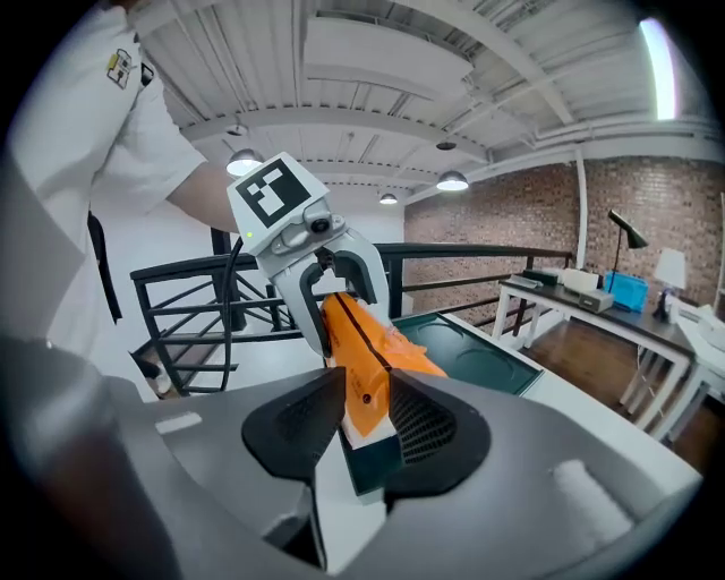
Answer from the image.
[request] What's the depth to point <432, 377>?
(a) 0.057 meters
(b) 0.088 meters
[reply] b
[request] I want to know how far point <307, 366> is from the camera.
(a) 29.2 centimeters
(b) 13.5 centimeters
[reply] a
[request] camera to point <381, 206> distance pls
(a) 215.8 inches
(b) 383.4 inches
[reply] a
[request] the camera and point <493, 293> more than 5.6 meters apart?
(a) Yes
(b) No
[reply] b
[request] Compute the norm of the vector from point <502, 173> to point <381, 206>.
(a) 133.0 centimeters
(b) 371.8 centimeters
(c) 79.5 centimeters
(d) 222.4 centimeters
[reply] b
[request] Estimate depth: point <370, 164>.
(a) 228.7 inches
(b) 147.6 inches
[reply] b
